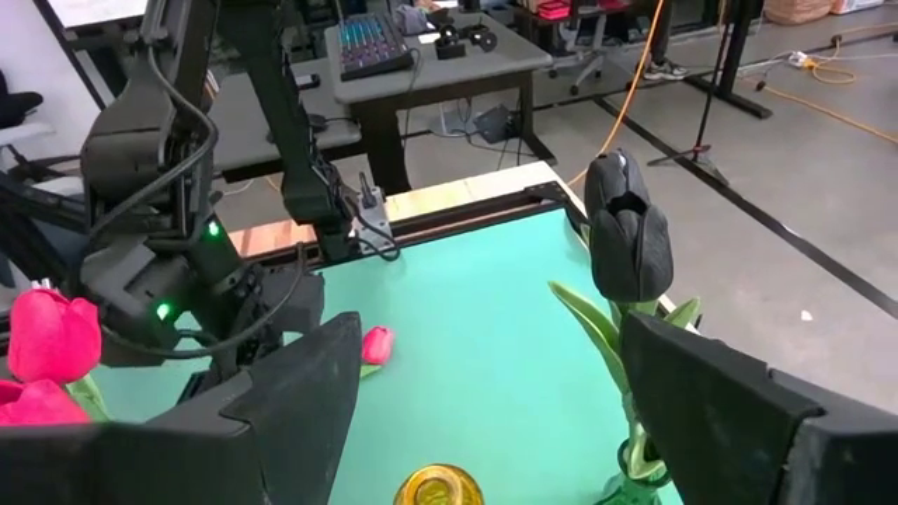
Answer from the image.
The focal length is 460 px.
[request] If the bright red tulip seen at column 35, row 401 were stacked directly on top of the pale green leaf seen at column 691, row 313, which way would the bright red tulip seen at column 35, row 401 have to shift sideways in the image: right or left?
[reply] right
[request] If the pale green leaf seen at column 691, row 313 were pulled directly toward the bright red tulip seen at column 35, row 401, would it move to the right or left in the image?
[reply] left
